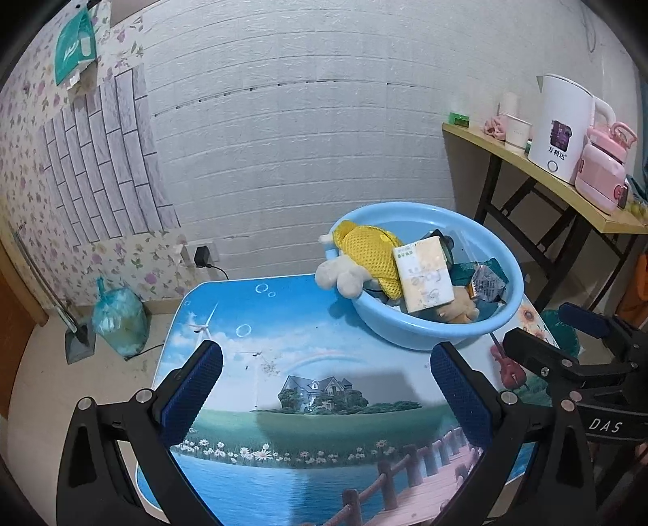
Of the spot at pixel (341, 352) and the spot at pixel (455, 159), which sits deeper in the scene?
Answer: spot at pixel (455, 159)
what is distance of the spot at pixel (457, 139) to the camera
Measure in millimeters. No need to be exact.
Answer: 659
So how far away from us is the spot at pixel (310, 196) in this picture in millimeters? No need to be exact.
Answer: 760
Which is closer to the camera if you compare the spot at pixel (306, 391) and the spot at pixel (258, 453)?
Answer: spot at pixel (258, 453)
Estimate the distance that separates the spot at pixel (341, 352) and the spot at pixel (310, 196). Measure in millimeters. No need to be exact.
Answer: 581
